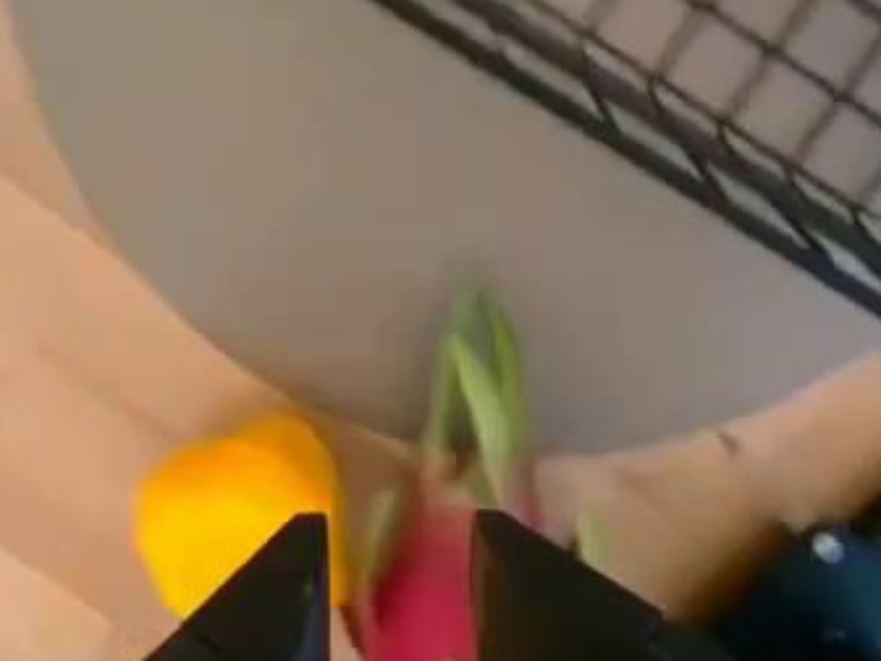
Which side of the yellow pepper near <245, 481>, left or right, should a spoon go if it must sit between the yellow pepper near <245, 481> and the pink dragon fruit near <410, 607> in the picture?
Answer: Right
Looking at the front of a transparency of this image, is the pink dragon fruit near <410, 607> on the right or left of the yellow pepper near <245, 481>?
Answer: Right
